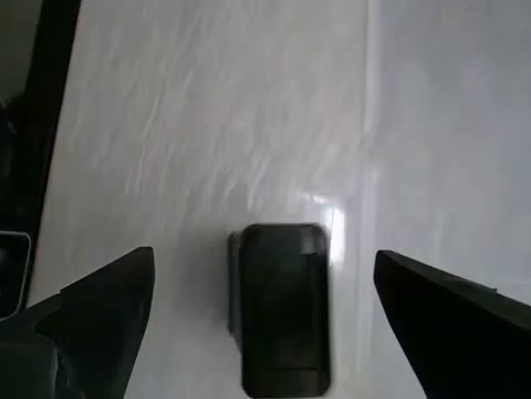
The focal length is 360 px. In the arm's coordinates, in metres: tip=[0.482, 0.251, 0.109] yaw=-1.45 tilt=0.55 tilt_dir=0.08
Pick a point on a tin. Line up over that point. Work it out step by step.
Tin: at (281, 308)
Going straight down, the gripper lands at: (261, 263)
Offset right in the image ≈ 0.007 m
Offset up in the image ≈ -0.015 m
Image right, in the arm's axes = (cos(yaw), sin(yaw)) = (cos(-1.45), sin(-1.45)) = (0.121, -0.993)
Image up, in the arm's axes = (-sin(yaw), cos(yaw)) = (0.993, 0.121)
Move = offset right × image right + offset up × image up = 0.007 × (0.121, -0.993) + (-0.015) × (0.993, 0.121) = (-0.014, -0.009) m
Goal = tip + move = (0.482, 0.251) + (-0.014, -0.009) = (0.468, 0.242) m
Length of the move = √((-0.014)² + (-0.009)²) = 0.017 m
Lined up to begin with (within 0.02 m)? 0.017 < 0.02, so yes
